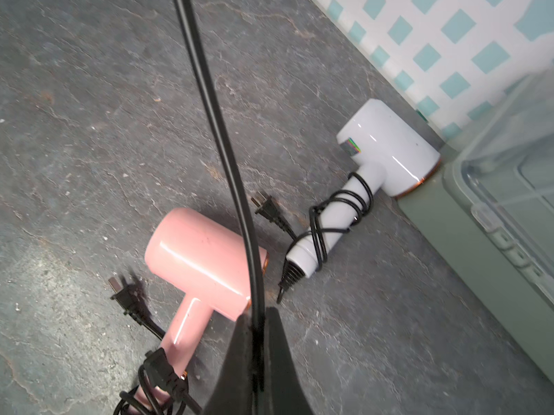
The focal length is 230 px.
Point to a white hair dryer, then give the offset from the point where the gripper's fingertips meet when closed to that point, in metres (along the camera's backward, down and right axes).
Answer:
[389, 151], offset (-0.207, -0.113, 0.147)

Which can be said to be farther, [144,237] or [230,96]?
[230,96]

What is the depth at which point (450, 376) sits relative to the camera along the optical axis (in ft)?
1.067

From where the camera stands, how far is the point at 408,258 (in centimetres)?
34.9

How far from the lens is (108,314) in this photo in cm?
24.2

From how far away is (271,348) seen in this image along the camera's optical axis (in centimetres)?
7.5

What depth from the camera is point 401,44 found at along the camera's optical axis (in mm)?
407

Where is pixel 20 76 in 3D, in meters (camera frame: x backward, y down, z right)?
(-0.270, -0.164, -0.343)

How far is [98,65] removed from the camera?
0.982 ft

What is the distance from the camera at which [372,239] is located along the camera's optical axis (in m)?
0.342

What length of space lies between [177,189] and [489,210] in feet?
1.108

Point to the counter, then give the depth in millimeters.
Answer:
(33, 143), 258 millimeters

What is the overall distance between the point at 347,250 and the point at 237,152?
0.648ft

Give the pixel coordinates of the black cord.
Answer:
(213, 108)

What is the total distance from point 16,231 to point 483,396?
0.595m

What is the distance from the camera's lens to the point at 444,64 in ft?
1.270

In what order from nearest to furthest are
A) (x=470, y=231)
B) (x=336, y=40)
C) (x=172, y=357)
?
(x=172, y=357) → (x=470, y=231) → (x=336, y=40)

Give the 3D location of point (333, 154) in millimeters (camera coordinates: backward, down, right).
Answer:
(-359, -76, 83)

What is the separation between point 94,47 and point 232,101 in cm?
21.2

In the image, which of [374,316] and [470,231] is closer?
[470,231]
